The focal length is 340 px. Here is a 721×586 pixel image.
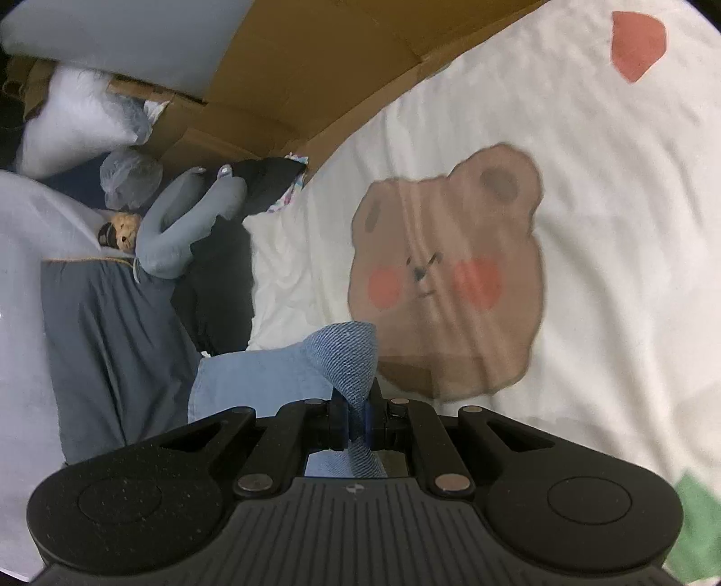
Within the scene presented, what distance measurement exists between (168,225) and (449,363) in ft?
2.31

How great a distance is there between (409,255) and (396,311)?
0.05 metres

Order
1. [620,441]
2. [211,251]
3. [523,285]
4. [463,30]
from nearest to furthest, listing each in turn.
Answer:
1. [620,441]
2. [523,285]
3. [463,30]
4. [211,251]

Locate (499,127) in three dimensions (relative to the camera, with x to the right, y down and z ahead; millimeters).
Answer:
(111, -138, 217)

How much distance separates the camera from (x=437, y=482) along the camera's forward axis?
56 millimetres

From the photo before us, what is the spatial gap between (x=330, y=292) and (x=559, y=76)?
30.5 centimetres

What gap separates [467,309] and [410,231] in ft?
0.30

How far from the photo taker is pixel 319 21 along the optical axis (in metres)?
0.30

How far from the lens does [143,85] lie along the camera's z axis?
18.00 inches

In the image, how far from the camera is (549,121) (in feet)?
0.59

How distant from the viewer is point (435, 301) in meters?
0.23

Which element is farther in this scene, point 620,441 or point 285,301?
point 285,301

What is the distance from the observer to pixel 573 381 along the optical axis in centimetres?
14.2

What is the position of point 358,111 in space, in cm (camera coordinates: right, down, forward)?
(0.2, -30.6, 46.6)

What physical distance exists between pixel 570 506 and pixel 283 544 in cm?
5.0

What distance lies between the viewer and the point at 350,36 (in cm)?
32.2

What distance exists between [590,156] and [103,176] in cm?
82.9

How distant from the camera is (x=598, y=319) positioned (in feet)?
0.46

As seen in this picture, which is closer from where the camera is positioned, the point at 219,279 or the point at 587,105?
the point at 587,105

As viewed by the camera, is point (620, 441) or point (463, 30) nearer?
point (620, 441)

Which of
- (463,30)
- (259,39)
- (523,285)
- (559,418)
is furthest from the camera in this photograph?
(259,39)

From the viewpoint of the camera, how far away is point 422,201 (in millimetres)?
265

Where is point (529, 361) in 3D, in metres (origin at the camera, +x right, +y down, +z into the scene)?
(0.095, 0.032, 0.166)
